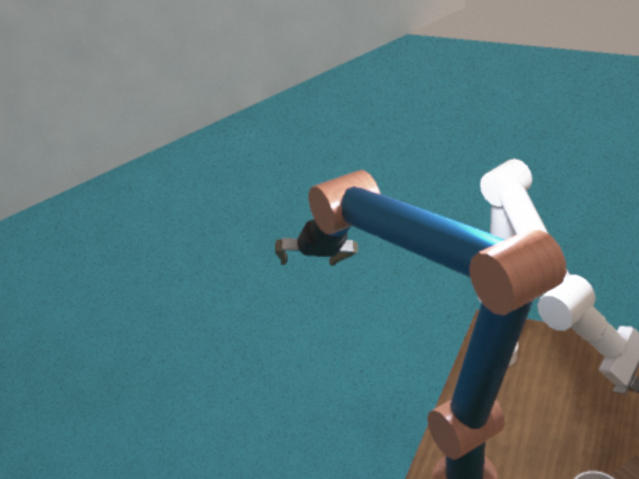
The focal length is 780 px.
Compute the depth of point x=531, y=347 in camera coordinates.
151 cm.

From the camera's point of view, is point x=354, y=436 or point x=503, y=246 farther away?
The farther one is point x=354, y=436.

If I'm looking through this camera, how far away is point x=582, y=421?
Maybe 134 cm.

Between point x=479, y=440 and point x=407, y=304, what's closest to the camera?
Point x=479, y=440 is closer.

What distance separates point x=485, y=376 from the camera?
103 cm or so.

Any idea how far point x=485, y=376 is from point x=503, y=246?
Estimated: 22 cm.

For the log: distance between point x=531, y=347 and point x=582, y=421?
The distance is about 21 cm.

Could you tell me how far apart point x=407, y=304 and point x=479, y=440 really are?
I get 180 cm.

